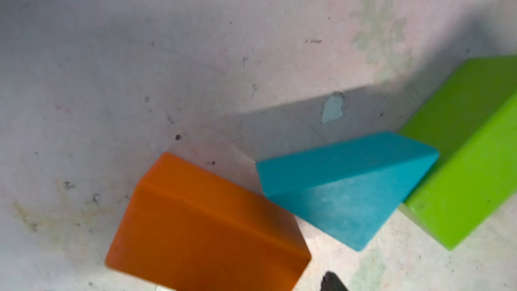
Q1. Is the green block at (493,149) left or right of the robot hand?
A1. right

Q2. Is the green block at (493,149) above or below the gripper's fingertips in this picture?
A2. above

